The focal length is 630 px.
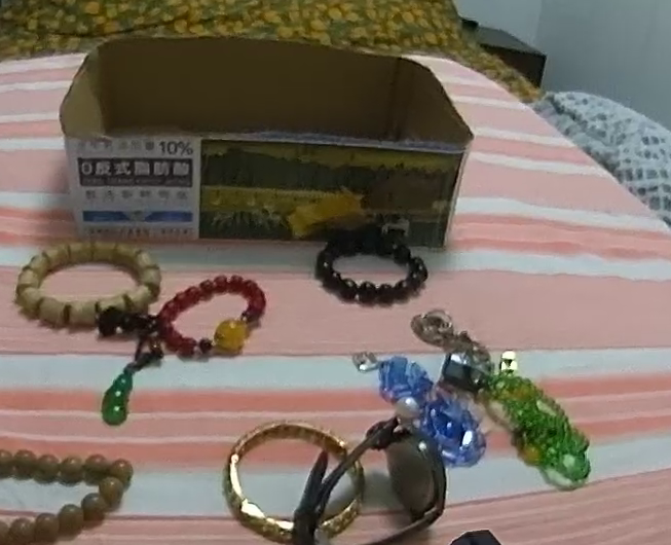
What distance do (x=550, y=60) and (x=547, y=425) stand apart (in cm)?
294.4

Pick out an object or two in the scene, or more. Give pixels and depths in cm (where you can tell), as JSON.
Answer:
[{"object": "dark watch", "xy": [387, 497], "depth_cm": 28.9}, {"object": "cardboard box", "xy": [264, 142], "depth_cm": 40.8}, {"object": "red bead bracelet", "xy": [215, 314]}]

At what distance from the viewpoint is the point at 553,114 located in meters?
1.262

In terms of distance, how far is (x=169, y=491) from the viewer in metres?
0.269

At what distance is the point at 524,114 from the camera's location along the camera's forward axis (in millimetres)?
821

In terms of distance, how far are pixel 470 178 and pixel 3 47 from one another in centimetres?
174.5

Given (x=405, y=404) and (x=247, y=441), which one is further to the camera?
(x=405, y=404)

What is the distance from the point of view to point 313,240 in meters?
0.460

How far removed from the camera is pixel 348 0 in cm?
225.3

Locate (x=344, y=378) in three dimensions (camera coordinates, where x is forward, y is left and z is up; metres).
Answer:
(0.353, -0.006, -0.059)

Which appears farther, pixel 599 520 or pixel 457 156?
pixel 457 156

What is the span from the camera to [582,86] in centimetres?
268.2

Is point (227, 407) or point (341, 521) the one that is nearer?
point (341, 521)

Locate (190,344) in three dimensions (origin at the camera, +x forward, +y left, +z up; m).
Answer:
(0.345, 0.080, -0.040)

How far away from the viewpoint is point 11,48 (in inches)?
68.36

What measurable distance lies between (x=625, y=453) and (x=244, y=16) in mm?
2077

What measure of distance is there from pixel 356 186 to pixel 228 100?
20.7 cm

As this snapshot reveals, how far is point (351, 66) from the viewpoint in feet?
1.925
